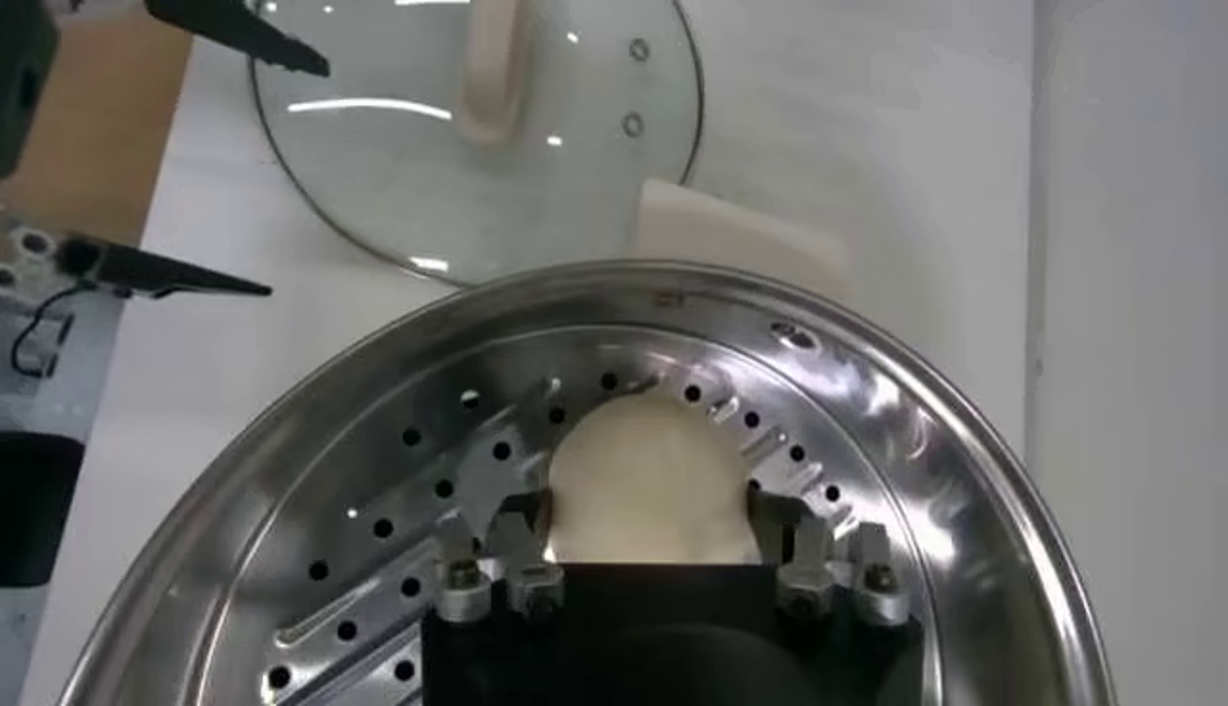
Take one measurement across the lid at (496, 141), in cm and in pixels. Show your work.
Actual size ≈ 26.5 cm
Endpoints: (275, 141), (697, 141)
Size in the image = 697 − 275 = 422 px
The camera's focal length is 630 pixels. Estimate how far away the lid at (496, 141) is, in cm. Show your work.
Distance = focal length × actual size ÷ size in the image = 630 × 26.5 ÷ 422 = 39.6 cm
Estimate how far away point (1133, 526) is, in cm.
42.3
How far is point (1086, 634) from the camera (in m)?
0.19
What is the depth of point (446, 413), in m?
0.23
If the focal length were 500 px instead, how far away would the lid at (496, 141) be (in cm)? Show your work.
Distance = focal length × actual size ÷ size in the image = 500 × 26.5 ÷ 422 = 31.4 cm
